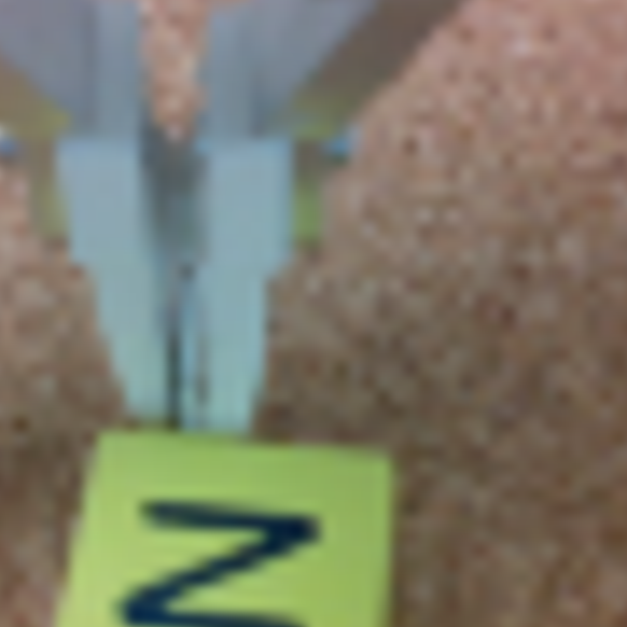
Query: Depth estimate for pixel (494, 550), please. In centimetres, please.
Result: 19.5 cm.
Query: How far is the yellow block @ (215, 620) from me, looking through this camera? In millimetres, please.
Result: 148 mm.
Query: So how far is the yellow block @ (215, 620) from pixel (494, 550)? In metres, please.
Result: 0.058 m.
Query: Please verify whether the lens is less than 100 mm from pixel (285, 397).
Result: No.
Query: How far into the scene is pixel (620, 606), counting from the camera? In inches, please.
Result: 7.5 in.
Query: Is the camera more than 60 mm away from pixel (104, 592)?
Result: Yes.
